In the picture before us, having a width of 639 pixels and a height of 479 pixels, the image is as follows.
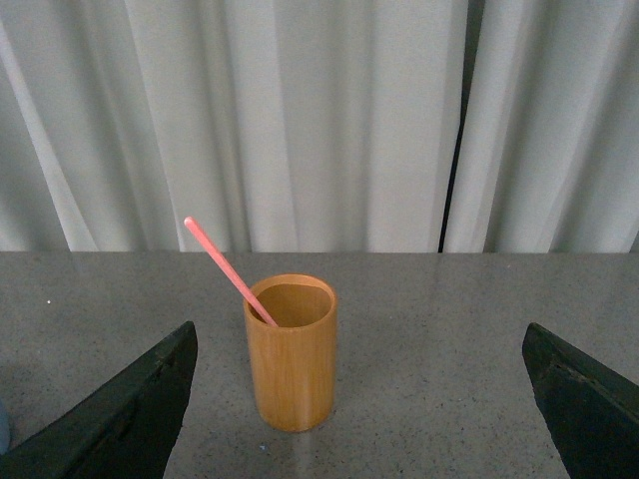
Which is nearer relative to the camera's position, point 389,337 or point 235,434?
point 235,434

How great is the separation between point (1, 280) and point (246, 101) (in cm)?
46.7

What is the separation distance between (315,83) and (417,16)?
0.15m

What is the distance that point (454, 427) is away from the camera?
377 mm

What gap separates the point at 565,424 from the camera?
0.276 ft

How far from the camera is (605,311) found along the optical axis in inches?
20.67

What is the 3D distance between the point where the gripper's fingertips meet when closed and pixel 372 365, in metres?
0.37

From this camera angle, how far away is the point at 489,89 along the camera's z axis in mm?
518

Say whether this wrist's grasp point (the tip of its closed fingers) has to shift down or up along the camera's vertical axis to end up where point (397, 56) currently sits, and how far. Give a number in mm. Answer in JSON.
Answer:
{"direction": "up", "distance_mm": 262}

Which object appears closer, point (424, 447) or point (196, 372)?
point (424, 447)

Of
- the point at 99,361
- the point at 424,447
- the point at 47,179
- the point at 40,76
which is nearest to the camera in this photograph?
the point at 424,447

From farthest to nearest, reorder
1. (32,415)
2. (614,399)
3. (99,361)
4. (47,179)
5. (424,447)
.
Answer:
(47,179) > (99,361) > (32,415) > (424,447) > (614,399)

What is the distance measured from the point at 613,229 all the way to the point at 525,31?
1.185 ft

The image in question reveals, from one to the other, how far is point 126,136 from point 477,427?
624 mm

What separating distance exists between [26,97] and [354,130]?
0.45 meters

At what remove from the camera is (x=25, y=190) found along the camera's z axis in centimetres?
65.2

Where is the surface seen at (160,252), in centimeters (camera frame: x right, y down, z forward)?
(-26.8, 1.4, 66.4)

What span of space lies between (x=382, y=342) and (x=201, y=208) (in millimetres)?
350

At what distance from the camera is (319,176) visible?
0.60m

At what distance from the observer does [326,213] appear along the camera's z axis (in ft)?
2.10

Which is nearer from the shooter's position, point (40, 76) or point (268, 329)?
point (268, 329)

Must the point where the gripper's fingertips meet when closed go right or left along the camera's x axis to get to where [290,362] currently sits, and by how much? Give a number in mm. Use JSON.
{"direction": "left", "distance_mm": 33}

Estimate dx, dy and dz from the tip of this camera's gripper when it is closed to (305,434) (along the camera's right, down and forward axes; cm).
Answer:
(-2.2, 15.7, 27.3)

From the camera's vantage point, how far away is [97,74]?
22.06 inches

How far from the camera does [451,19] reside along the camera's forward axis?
1.549 feet

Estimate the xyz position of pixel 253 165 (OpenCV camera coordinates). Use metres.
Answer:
(-0.099, -0.118, 0.588)

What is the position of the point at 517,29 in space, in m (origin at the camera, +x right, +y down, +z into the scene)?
(0.237, -0.259, 0.472)
